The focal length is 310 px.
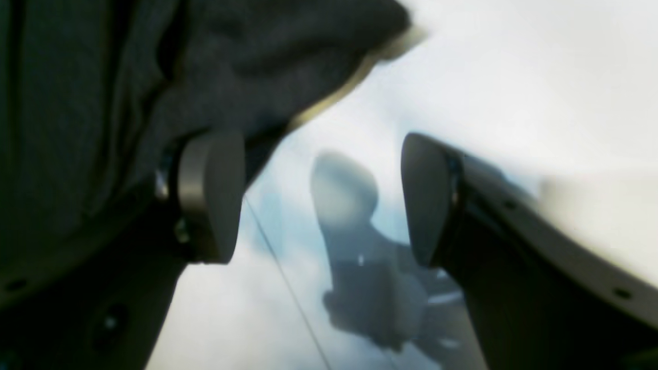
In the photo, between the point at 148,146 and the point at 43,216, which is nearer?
the point at 148,146

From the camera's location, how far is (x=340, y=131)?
149 mm

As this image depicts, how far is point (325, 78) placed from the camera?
14.6 cm

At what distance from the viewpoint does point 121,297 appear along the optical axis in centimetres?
6.4

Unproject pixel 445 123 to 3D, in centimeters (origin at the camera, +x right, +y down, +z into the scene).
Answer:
(4.7, -2.5, 12.7)

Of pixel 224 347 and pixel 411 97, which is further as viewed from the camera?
pixel 224 347

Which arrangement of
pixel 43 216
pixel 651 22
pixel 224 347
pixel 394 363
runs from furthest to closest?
1. pixel 43 216
2. pixel 224 347
3. pixel 394 363
4. pixel 651 22

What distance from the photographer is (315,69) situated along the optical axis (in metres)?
0.148

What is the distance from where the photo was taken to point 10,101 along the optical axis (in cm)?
29.7

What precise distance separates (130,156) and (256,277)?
13.3cm

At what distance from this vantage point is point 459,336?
0.132m

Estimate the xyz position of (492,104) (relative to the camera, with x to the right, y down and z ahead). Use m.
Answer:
(0.061, -0.031, 0.119)

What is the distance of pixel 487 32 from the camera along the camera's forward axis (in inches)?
4.62

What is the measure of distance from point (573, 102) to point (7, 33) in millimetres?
443

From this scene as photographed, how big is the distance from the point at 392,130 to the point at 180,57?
14.0cm

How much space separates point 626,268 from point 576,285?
0.264 ft

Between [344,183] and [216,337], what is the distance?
0.470 feet

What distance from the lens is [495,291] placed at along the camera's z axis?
7.0 centimetres

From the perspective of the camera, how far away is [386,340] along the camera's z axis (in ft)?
0.487

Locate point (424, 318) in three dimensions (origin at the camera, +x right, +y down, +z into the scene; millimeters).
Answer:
(41, 58, 139)

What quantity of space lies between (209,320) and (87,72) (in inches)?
8.26

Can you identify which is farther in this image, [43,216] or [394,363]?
[43,216]

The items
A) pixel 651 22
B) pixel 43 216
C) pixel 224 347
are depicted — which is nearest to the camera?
pixel 651 22
